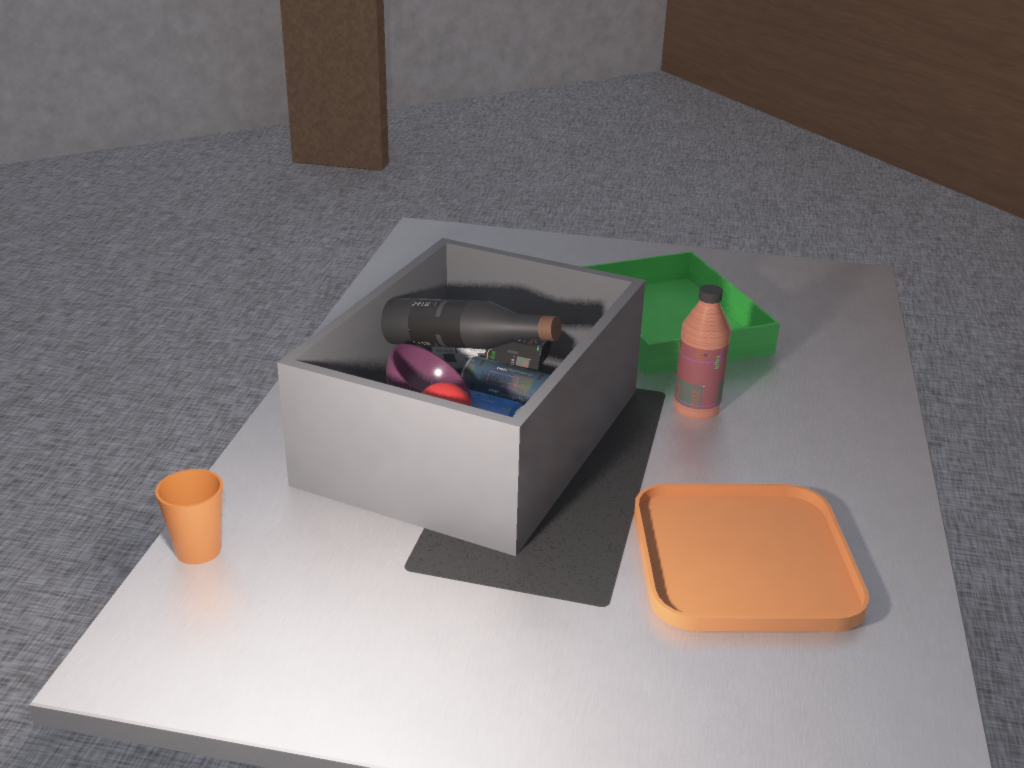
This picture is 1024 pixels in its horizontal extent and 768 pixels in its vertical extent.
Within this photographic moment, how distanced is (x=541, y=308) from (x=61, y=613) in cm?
118.6

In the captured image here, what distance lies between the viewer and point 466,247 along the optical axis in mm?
1579

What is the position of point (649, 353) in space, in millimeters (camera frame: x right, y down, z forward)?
(193, -43, 1609)

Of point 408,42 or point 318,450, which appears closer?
point 318,450

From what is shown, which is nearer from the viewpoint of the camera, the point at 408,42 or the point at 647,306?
the point at 647,306

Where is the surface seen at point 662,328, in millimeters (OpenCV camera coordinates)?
(230, -85, 1747)

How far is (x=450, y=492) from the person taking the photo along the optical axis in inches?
49.95

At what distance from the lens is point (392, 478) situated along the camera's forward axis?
4.255 ft

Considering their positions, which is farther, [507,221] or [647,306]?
[507,221]

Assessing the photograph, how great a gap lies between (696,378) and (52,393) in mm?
1917

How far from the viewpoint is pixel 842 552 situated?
1.278 meters

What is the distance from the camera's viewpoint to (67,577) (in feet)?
7.349

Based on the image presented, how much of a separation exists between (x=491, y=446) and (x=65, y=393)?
1.950 metres

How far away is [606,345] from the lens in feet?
4.611

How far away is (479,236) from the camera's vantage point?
2.044m

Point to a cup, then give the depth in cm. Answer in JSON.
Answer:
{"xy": [195, 520], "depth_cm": 121.0}

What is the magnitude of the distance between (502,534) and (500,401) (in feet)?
0.695

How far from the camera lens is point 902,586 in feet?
4.078
